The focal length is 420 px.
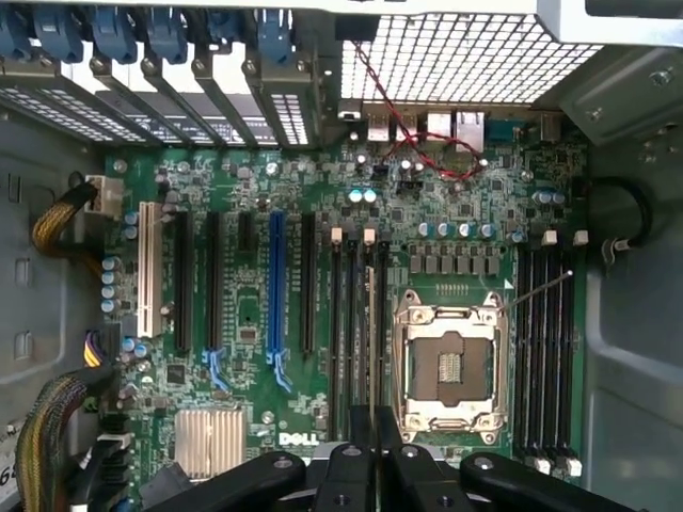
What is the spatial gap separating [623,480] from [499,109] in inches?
9.09

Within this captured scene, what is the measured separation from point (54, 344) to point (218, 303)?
0.095 m

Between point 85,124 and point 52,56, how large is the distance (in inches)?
2.91

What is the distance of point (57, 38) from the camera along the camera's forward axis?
15.6cm

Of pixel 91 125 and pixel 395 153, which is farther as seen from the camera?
pixel 395 153

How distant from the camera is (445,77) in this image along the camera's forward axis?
21.0 centimetres

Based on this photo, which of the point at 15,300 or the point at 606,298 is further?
the point at 606,298

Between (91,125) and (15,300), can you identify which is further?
(91,125)

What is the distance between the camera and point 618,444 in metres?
0.249

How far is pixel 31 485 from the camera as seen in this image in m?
0.197

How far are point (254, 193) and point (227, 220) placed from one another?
0.082ft

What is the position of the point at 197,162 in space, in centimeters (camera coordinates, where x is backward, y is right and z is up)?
(-27.9, -9.5, 6.5)

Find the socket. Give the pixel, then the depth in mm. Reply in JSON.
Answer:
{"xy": [448, 368], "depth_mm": 281}

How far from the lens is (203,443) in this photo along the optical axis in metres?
0.275

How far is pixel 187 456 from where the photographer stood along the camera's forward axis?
274 mm

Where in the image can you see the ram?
(370, 353)

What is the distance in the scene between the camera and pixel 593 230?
27.8 cm

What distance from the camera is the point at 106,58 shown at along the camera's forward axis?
166 mm

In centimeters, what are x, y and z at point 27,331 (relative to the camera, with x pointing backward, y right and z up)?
(-22.0, -16.6, -3.7)
